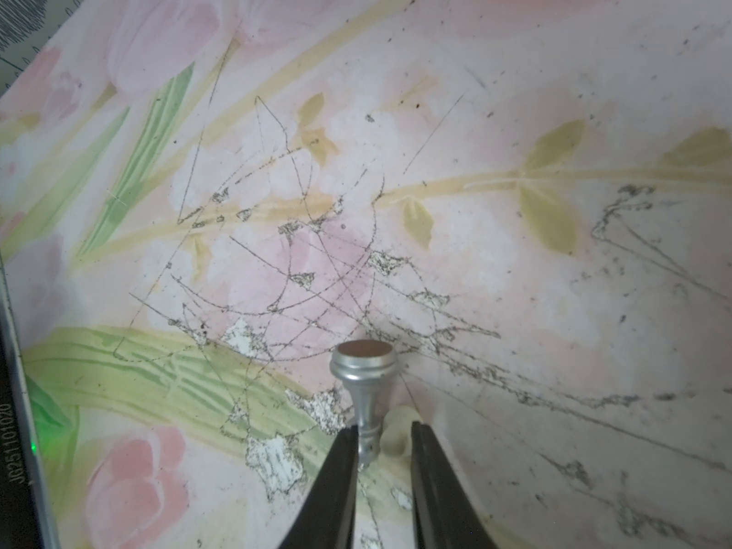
Estimate depth: pixel column 397, row 185. In mm, please. Roughly is fine.
Around 135 mm.
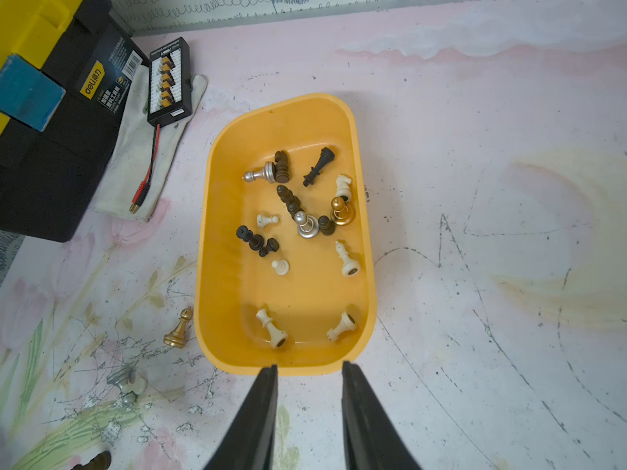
Estimate depth: pixel column 73, row 261. In mm, please. Roughly is fine.
Around 400 mm.
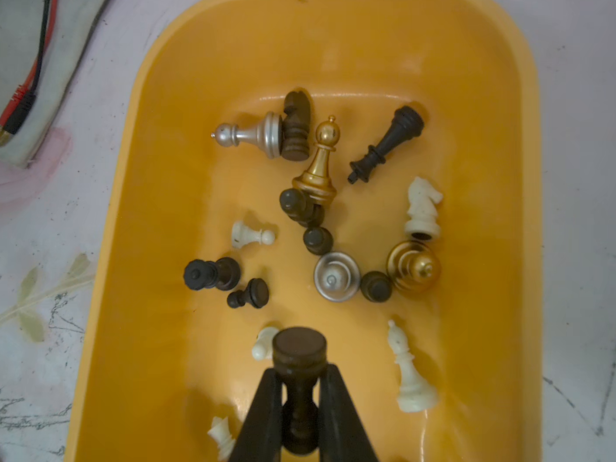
Estimate depth: pixel column 83, row 111. In mm, please. Roughly is fine.
Around 215 mm.
